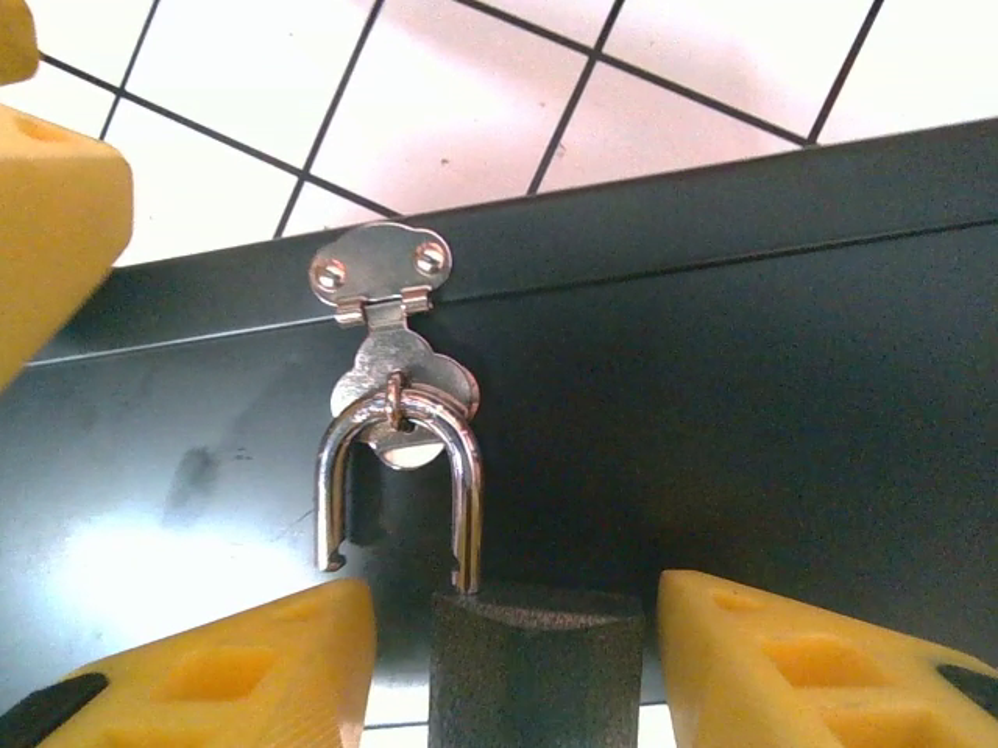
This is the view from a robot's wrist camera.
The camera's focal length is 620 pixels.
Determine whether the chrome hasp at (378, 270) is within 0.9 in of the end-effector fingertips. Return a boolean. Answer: false
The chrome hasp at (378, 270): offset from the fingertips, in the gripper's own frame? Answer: left 0.8 in, then up 1.8 in, then forward 1.0 in
